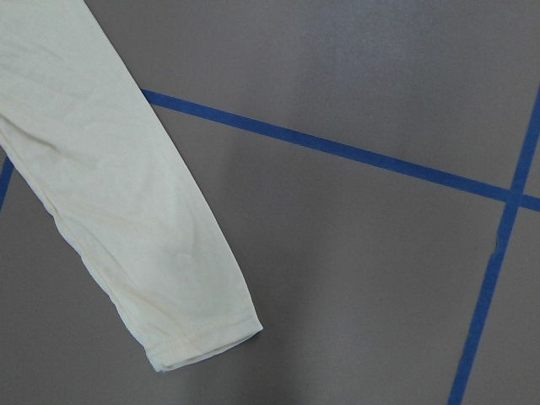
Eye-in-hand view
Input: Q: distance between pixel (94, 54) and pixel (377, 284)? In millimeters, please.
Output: 297 mm
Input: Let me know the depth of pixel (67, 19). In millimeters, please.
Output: 329 mm
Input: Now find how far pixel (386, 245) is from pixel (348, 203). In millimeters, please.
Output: 44 mm
